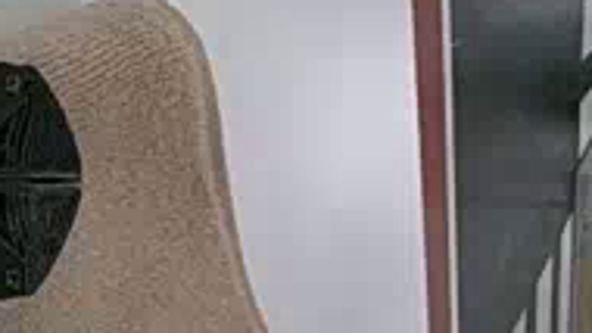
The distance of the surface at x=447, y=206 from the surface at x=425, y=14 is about 94.0cm.
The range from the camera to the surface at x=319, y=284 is 40.1cm.
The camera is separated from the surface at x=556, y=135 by 536.5cm.
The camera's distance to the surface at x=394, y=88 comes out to 46.5cm.
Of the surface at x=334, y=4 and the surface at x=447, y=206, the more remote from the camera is the surface at x=447, y=206.
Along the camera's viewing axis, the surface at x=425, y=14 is 281.1cm out.
